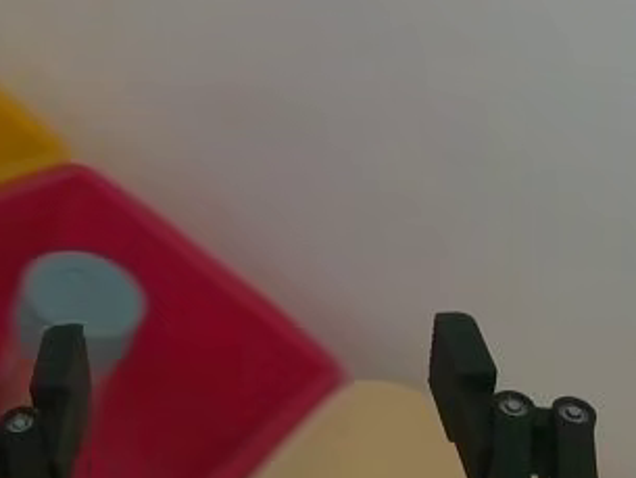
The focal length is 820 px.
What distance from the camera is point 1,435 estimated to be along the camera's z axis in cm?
14.5

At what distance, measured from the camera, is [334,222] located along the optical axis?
0.455 m

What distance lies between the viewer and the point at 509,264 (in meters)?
0.423

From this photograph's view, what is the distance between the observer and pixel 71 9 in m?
0.478

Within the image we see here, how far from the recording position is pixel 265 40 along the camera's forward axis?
434 mm

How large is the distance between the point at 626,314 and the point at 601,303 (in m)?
0.012

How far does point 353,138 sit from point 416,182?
39 mm

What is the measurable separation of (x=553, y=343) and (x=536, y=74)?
134mm

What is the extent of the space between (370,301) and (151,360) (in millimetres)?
124

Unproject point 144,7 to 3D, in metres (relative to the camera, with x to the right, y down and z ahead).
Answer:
(-0.100, -0.134, 0.457)

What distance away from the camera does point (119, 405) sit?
0.424 m

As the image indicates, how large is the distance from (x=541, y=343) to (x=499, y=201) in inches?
2.95

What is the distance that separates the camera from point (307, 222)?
46.2 centimetres

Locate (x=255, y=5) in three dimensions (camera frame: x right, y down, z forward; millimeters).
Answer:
(-33, -125, 429)

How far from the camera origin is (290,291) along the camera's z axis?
48.2 cm

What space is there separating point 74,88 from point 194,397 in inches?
8.07

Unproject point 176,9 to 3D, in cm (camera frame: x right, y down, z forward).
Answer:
(-8.0, -13.0, 45.0)

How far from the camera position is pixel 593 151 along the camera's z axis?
0.387 m
